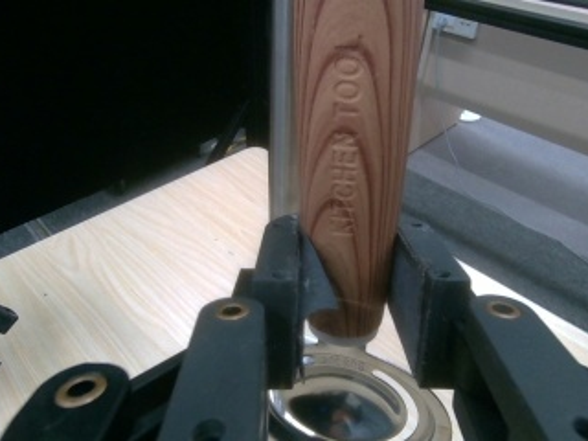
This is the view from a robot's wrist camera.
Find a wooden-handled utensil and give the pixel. column 357, row 157
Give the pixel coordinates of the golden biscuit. Not found.
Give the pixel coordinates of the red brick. Not in frame.
